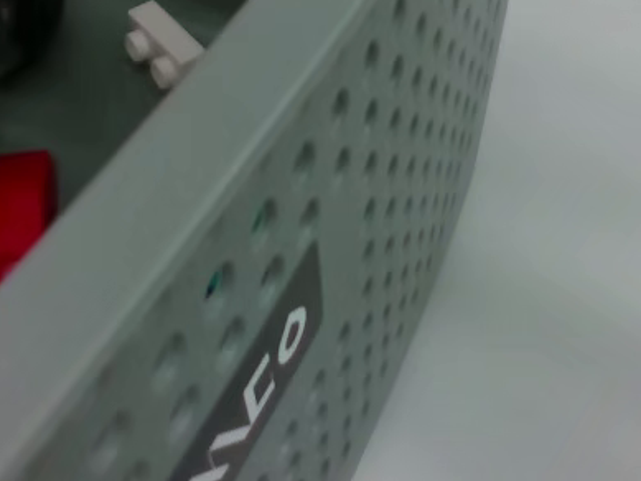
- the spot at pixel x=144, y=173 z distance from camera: 8.1 centimeters.
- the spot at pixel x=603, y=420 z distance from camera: 23.9 centimeters.
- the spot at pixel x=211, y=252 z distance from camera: 10.1 centimeters.
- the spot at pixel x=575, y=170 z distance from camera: 29.0 centimeters.
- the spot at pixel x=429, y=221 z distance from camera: 20.8 centimeters.
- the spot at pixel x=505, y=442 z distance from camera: 23.6 centimeters.
